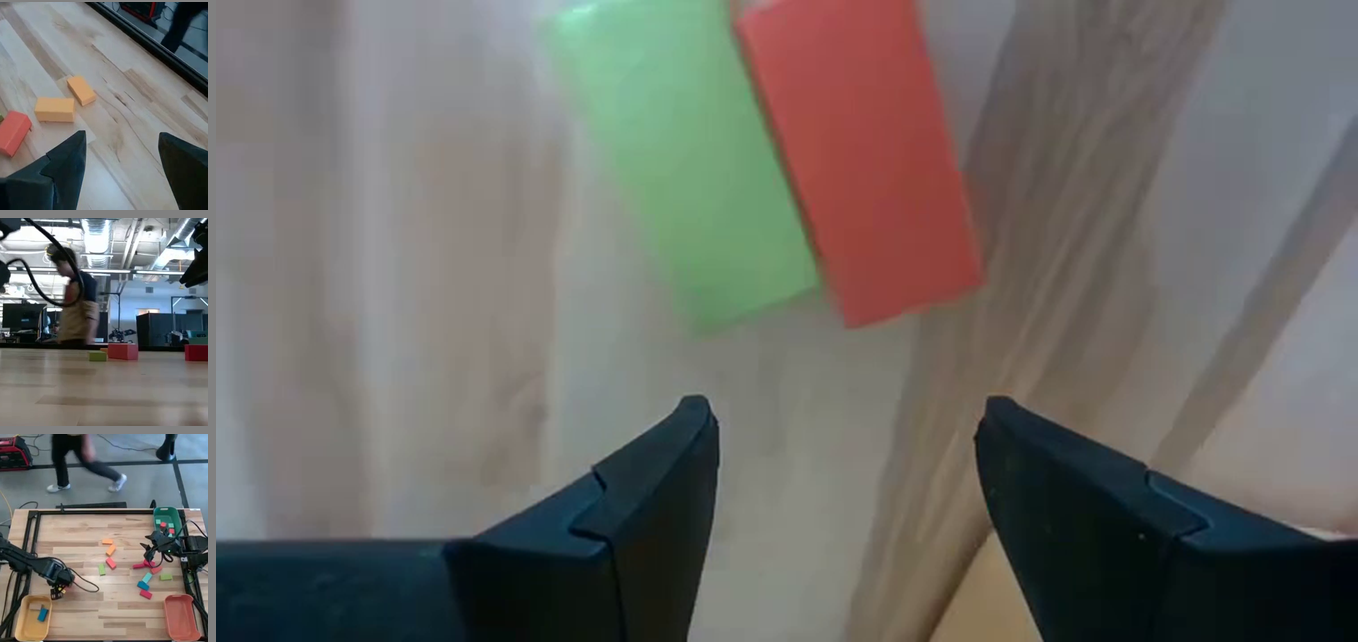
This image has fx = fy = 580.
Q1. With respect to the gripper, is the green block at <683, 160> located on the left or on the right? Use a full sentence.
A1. Relative to the end effector, the green block at <683, 160> falls on the left.

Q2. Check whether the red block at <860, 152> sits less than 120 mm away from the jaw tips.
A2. Yes

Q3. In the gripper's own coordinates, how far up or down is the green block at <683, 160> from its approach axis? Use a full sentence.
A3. The vertical component of the green block at <683, 160>'s offset from the gripper axis, in the wrist image, is 48 mm up.

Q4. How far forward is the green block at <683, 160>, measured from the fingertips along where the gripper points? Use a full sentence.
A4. The green block at <683, 160> lies ahead of the gripper tips, along the gripper axis, by 9 mm.

